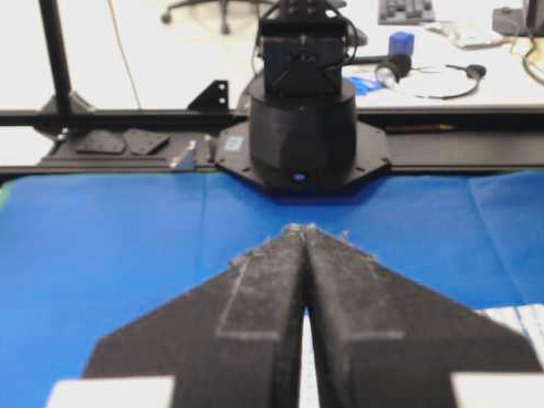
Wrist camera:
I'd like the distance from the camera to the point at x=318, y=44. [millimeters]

684 millimeters

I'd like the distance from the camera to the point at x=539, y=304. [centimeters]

60.9 centimeters

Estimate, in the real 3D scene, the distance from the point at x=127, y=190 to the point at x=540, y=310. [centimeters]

45.1 centimeters

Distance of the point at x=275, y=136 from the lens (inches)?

29.6 inches

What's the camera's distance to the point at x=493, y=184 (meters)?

0.803 meters

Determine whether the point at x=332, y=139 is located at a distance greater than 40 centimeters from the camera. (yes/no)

Yes

